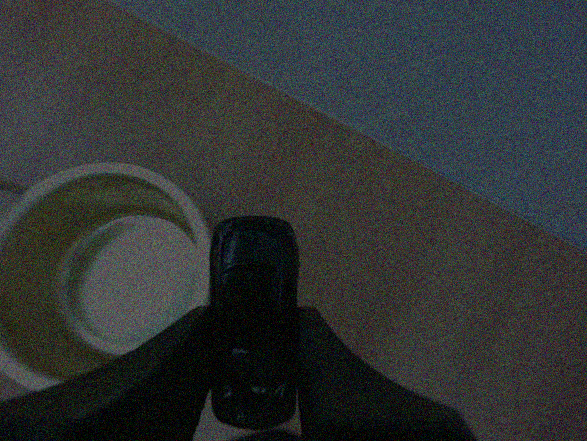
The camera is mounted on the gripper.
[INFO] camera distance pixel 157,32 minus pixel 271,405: 28.6 cm
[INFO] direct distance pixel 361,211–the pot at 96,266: 24.6 cm
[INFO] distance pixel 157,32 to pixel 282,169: 21.8 cm
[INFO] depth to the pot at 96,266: 31.2 cm
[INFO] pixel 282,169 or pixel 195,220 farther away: pixel 282,169
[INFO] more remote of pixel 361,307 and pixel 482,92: pixel 482,92
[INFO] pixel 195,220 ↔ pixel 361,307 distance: 16.3 cm
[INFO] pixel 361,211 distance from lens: 34.0 cm
